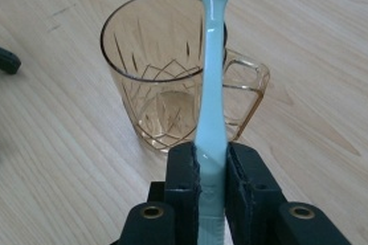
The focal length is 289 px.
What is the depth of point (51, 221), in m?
0.224
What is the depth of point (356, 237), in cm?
21.2
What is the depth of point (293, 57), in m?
0.293
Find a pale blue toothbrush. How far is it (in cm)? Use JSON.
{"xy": [210, 131], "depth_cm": 10.0}
